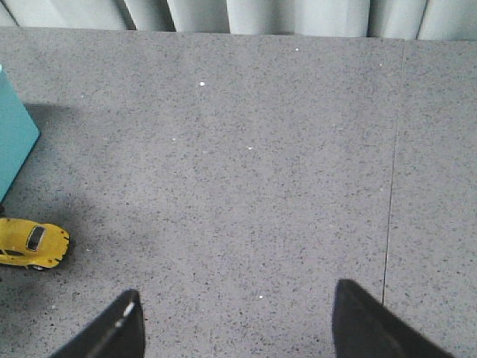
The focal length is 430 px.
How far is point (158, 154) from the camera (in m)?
0.51
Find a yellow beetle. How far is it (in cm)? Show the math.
Location: (5, 241)
Edges: (16, 265), (20, 219)
Span in the image = √((20 − 16)² + (265 − 219)²) = 46 px
True span ≈ 4.5 cm
Depth = focal length × true span / span in the image = 430 × 4.5 / 46 = 42.1 cm
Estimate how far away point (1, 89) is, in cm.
47.6
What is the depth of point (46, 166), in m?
0.53
